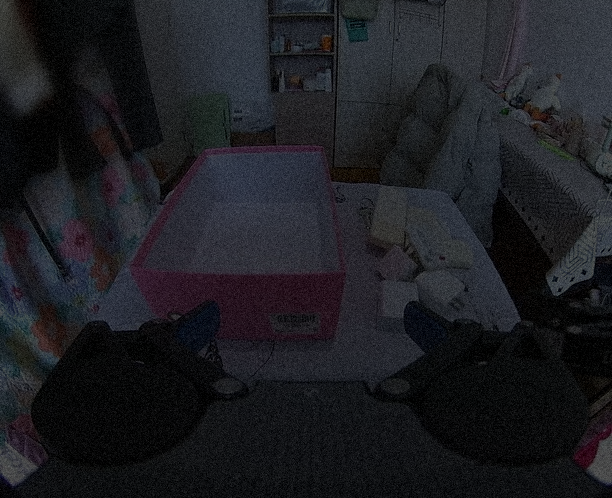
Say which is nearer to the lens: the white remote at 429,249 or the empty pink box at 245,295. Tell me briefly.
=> Pretty sure it's the empty pink box.
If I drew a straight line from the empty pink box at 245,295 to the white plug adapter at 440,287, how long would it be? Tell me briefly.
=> Just about 23.6 cm.
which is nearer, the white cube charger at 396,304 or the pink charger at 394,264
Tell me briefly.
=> the white cube charger
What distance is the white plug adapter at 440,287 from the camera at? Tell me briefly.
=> Roughly 32.6 cm from the viewpoint.
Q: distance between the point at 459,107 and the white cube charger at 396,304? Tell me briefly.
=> About 78.4 cm.
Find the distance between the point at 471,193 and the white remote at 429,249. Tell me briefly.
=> Just about 69.8 cm.
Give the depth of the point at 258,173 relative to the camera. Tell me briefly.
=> Estimated at 48.0 cm.
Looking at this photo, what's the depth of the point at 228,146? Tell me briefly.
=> Its depth is about 244.8 cm.
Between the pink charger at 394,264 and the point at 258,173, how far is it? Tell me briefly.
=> It comes to 27.4 cm.
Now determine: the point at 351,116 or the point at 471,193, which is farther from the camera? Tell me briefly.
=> Probably the point at 351,116.
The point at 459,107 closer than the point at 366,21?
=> yes
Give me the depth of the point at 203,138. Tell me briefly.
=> 241.4 cm, roughly.
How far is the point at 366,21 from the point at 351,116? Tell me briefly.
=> Estimated: 74.0 cm.
